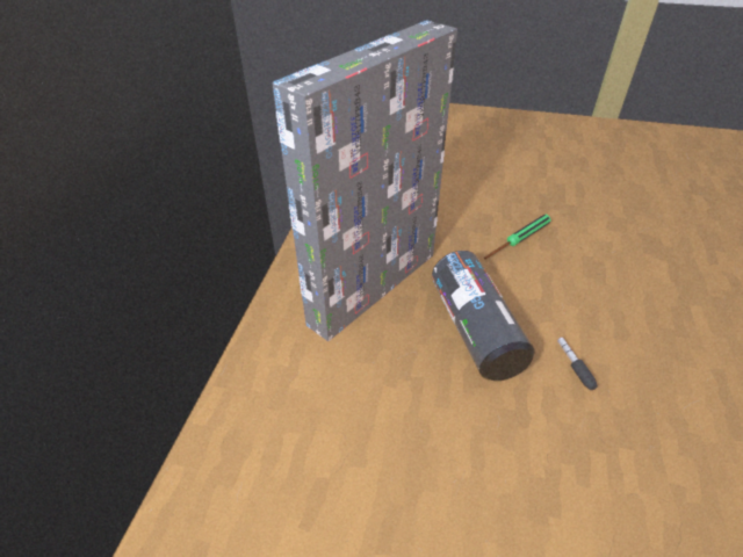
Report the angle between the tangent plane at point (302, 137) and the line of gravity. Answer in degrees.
0
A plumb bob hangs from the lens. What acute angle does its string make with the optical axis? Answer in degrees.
46
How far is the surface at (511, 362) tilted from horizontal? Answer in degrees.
90
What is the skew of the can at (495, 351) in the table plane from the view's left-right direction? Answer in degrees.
75
